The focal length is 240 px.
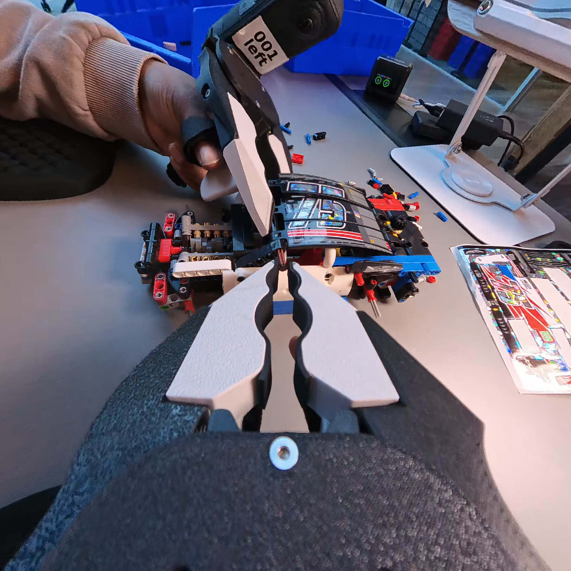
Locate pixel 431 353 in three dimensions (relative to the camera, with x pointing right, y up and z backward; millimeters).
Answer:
(127, -59, -207)

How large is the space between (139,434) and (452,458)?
7.1 centimetres

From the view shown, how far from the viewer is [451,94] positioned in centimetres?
295.8

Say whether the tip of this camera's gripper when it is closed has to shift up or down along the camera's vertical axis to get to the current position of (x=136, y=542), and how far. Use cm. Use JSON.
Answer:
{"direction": "down", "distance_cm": 5.6}

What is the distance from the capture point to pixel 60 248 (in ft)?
0.675

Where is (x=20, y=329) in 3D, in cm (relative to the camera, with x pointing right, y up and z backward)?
(-18.4, -3.1, -16.6)

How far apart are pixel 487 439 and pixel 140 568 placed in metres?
0.231

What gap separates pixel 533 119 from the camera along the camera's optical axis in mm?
2815

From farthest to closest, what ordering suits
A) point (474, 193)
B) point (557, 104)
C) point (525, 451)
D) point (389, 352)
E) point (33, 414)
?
1. point (557, 104)
2. point (474, 193)
3. point (525, 451)
4. point (33, 414)
5. point (389, 352)

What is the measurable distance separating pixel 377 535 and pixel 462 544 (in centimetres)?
1.3

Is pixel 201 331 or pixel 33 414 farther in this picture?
pixel 33 414

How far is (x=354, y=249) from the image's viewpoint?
0.182 meters

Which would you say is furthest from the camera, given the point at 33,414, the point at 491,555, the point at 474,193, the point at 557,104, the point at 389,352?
the point at 557,104

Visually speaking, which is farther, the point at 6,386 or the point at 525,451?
the point at 525,451

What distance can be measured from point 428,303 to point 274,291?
18.4 centimetres

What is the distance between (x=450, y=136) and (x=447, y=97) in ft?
11.538

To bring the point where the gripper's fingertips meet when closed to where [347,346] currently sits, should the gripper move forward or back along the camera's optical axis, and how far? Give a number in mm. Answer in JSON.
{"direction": "back", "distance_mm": 74}

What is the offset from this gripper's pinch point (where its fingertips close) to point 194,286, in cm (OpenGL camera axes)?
(-7.0, -1.5, -3.3)

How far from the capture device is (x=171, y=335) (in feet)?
0.270

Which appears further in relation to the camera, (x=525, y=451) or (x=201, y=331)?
(x=525, y=451)

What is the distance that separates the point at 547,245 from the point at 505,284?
13.9 cm

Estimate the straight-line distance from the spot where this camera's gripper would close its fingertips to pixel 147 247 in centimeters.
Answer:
11.0

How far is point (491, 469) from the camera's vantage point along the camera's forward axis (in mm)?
165

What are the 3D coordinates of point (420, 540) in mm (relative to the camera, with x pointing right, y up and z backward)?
(22, -42, -39)

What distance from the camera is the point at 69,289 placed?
18.8cm

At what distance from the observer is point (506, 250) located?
27.9 centimetres

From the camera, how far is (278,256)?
154 mm
